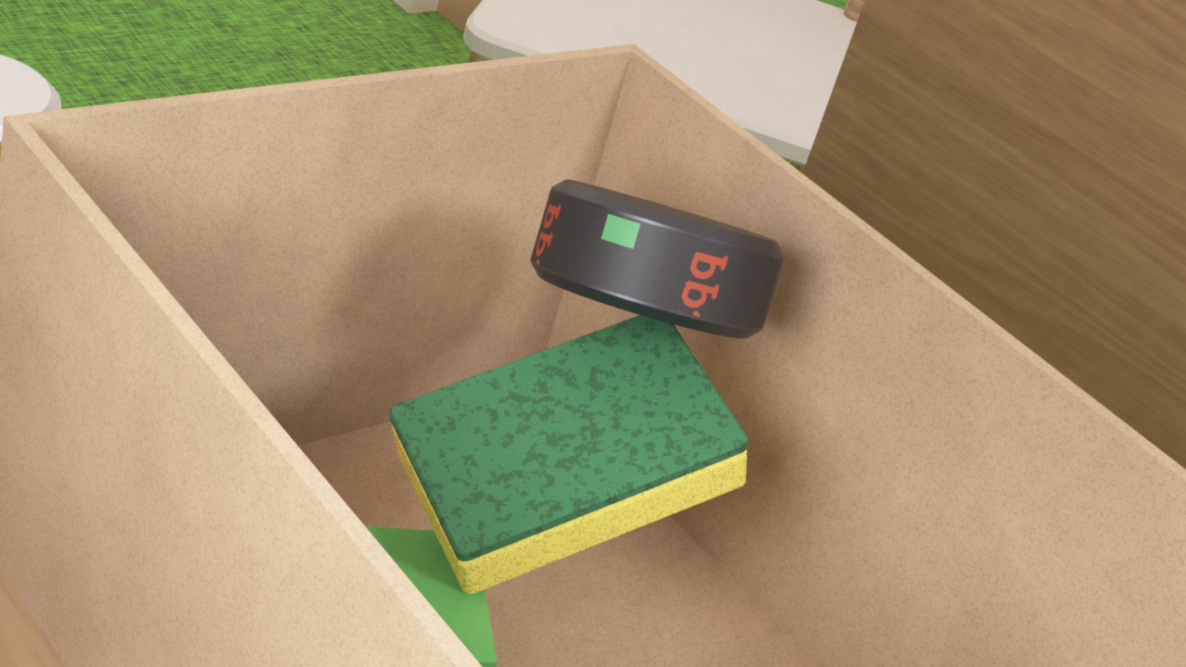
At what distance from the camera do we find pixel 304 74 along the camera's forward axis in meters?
2.717

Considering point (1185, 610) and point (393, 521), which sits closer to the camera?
point (1185, 610)

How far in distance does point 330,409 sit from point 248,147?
0.144m

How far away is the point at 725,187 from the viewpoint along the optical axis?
2.200ft

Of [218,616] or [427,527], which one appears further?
[427,527]

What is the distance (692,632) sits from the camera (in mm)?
678

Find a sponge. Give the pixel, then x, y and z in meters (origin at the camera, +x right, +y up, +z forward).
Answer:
[567, 449], at (-0.008, -0.039, 0.582)

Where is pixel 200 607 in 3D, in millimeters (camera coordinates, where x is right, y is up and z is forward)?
(-112, -78, 499)

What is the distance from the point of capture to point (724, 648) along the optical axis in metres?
0.675

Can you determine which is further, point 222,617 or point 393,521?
point 393,521

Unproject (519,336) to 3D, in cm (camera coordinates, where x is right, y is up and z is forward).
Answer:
(-3.2, -0.1, 76.0)

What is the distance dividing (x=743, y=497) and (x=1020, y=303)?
1.449 ft

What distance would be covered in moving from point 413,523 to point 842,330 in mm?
186

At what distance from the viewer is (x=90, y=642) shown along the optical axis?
570 millimetres

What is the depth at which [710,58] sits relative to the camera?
2.002 meters

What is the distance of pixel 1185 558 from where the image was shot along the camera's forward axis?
54.4 cm

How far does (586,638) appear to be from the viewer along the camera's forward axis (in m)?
0.661

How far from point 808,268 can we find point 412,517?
0.185 meters
